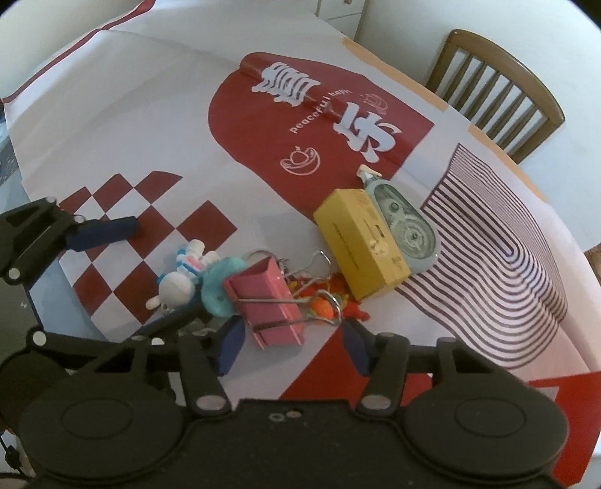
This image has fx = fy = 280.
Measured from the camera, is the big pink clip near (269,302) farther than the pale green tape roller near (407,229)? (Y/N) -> N
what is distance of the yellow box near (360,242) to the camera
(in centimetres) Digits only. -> 17.4
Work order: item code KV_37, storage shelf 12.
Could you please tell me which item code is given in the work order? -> The item code is KV_37.
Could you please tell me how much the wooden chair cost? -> I'm sorry, but the chair's price can't be told from the photo.
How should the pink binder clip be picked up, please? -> Please grip it gently by its pink body, taking care not to snag its wire handles on the nearby items.
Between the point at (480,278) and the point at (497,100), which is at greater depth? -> point at (497,100)
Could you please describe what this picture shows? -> A black robotic gripper is over a table with a patterned red and white cloth, where a pink binder clip, a yellow box, a pale green device and some small colourful items sit close together, with a wooden chair behind.
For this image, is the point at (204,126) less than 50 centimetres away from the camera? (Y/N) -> Y
